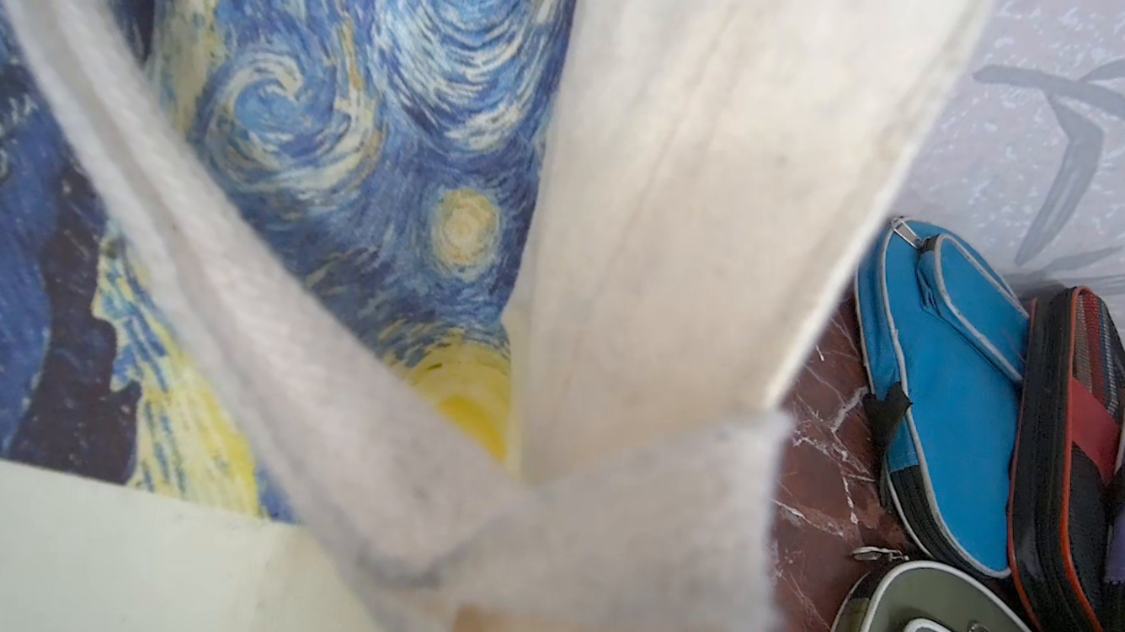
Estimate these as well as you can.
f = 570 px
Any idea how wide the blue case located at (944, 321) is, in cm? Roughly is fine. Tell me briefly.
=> The blue case located at (944, 321) measures 11 centimeters across.
